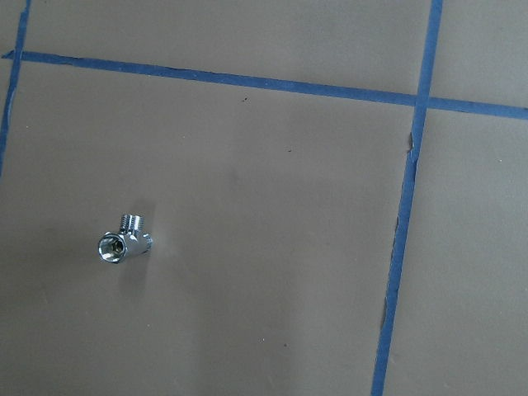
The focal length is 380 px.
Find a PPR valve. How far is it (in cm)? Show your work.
Pixel: (129, 242)
Opposite edges: (98, 247), (142, 230)
Span in pixels = √((142 − 98)² + (247 − 230)²) = 47 px
Actual span ≈ 4.2 cm
Distance from the camera = focal length × actual span / span in pixels = 380 × 4.2 / 47 = 34.0 cm
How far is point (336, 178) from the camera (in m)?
0.351
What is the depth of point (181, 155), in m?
0.367
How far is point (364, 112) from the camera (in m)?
0.350
